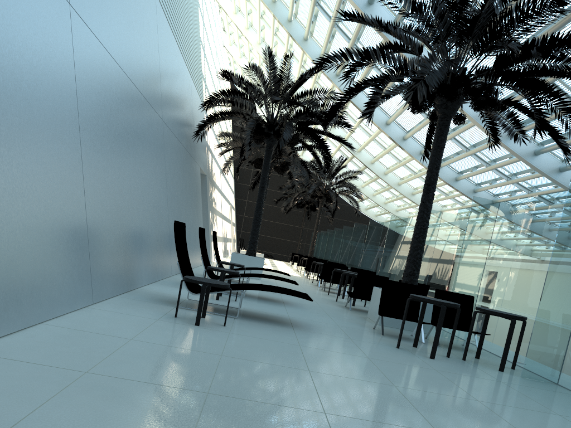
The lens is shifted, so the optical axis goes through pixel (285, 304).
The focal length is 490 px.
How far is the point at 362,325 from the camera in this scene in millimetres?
8603

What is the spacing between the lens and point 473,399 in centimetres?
462

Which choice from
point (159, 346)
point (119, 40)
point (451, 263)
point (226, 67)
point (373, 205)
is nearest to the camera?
point (159, 346)

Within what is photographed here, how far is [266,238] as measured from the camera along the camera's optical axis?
39395 millimetres

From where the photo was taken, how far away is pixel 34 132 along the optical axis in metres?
4.33

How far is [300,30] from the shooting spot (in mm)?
19835

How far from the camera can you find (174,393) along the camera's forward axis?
125 inches

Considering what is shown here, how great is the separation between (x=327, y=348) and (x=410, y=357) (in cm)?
124

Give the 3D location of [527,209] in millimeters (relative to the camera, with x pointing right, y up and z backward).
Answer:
(3937, 1547, -7900)

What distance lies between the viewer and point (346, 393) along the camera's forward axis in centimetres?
399

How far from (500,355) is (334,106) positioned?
5880mm

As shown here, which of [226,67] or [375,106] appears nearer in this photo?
[375,106]

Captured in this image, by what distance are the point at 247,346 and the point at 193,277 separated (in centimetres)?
131

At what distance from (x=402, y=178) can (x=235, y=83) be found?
15.7m

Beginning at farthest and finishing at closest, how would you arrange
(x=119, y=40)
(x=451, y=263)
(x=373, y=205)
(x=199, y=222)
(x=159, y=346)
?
(x=373, y=205) → (x=199, y=222) → (x=451, y=263) → (x=119, y=40) → (x=159, y=346)

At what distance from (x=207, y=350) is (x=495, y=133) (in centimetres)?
918

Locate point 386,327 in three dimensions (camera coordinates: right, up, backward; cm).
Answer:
(186, -42, -895)

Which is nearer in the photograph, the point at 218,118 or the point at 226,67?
the point at 218,118

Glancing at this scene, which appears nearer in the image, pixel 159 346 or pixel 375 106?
pixel 159 346

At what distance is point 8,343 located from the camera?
141 inches

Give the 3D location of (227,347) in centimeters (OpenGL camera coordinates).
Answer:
(-57, -43, -481)

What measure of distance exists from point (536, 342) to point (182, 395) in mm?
5010

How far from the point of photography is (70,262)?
5.04 metres
